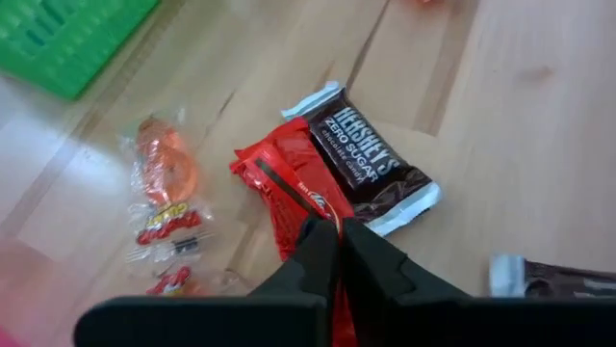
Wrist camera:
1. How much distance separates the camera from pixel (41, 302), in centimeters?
approximately 12.9 centimeters
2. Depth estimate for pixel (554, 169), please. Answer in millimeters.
approximately 119 millimeters
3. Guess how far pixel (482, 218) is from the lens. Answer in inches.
approximately 4.6 inches
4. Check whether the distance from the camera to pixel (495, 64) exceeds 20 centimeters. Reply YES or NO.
NO
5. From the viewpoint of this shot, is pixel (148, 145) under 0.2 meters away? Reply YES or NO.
YES
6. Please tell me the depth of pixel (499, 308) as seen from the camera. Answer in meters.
approximately 0.035 meters
